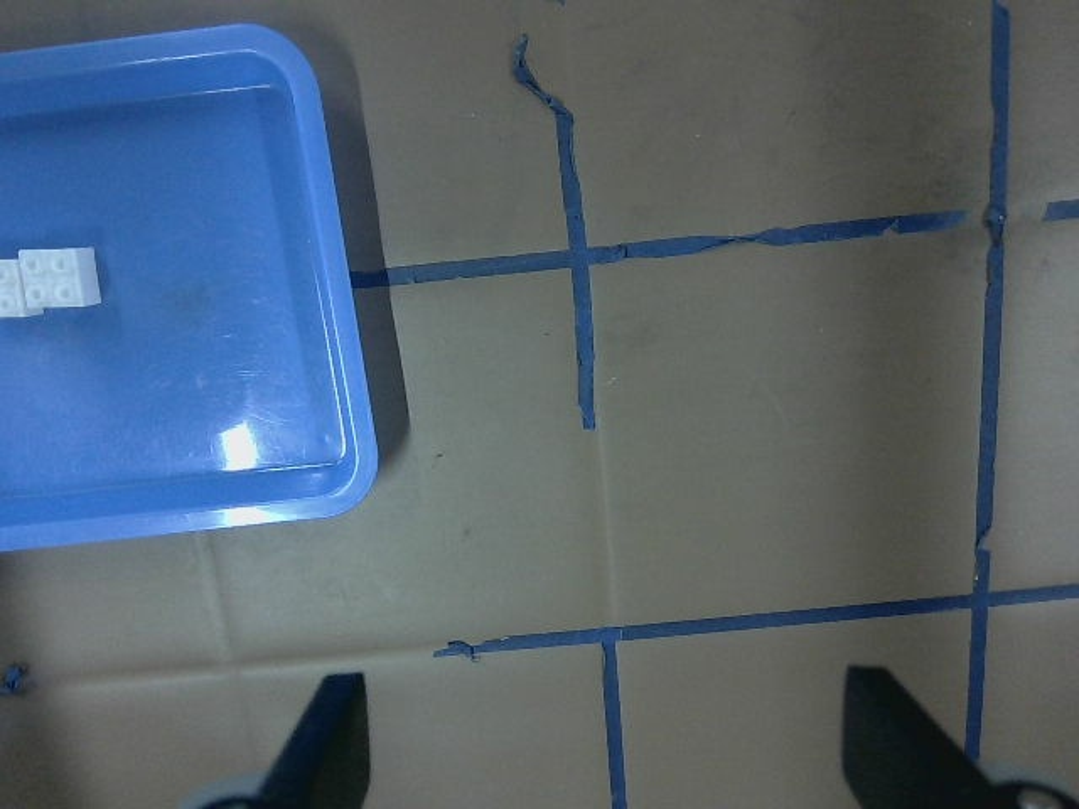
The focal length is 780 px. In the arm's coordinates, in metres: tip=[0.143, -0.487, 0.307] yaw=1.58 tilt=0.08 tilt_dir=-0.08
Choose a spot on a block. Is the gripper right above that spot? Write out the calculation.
Block: pixel (58, 277)
Spot straight below the gripper: (568, 410)
Gap right in the image ≈ -0.280 m
Gap up in the image ≈ 0.086 m
Image right, in the arm's axes = (cos(yaw), sin(yaw)) = (cos(1.58), sin(1.58)) = (-0.009, 1.000)
Image up, in the arm's axes = (-sin(yaw), cos(yaw)) = (-1.000, -0.009)
Move = gap right × image right + gap up × image up = -0.280 × (-0.009, 1.000) + 0.086 × (-1.000, -0.009) = (-0.083, -0.281) m
Goal = tip + move = (0.143, -0.487) + (-0.083, -0.281) = (0.060, -0.768) m
Length of the move = √((-0.083)² + (-0.281)²) = 0.293 m
Lined up (within 0.02 m)? 0.293 ≥ 0.02, so no
